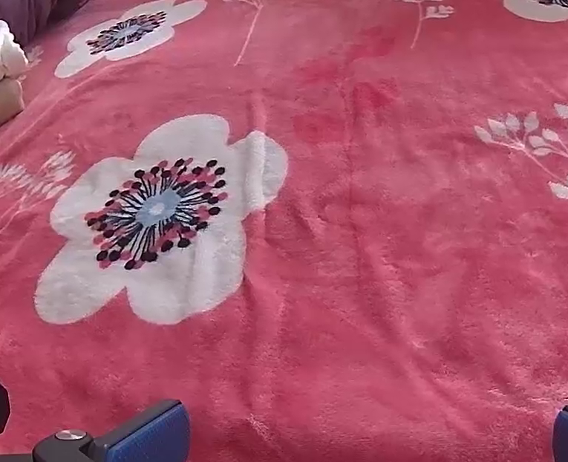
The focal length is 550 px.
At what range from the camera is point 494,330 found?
29.6cm

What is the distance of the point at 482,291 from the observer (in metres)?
0.317

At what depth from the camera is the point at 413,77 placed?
0.501 meters

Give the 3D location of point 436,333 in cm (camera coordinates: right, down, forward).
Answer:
(8.7, 5.9, 30.4)

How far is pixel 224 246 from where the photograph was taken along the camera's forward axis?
0.395 meters

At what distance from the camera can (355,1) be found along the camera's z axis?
667mm

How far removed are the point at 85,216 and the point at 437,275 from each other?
11.74 inches

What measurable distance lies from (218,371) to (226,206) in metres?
0.148

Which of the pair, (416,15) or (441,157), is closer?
(441,157)

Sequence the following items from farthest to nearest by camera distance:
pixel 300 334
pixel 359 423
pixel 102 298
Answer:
pixel 102 298, pixel 300 334, pixel 359 423

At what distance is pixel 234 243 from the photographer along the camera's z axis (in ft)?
1.298

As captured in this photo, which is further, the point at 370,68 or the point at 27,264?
the point at 370,68

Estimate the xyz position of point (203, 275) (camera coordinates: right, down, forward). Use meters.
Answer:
(-0.056, 0.030, 0.380)

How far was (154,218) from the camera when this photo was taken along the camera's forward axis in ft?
1.434

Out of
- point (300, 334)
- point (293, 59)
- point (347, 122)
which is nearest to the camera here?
point (300, 334)

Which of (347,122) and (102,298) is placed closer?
(102,298)

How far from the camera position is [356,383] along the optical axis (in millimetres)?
293

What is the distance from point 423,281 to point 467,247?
3.9 centimetres

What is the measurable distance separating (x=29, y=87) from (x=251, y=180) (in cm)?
47.0

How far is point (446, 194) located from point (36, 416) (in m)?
0.324

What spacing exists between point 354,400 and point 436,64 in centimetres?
36.2

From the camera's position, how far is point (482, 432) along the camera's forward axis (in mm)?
253

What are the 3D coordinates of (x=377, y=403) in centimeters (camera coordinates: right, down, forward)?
(4.9, 9.2, 28.0)
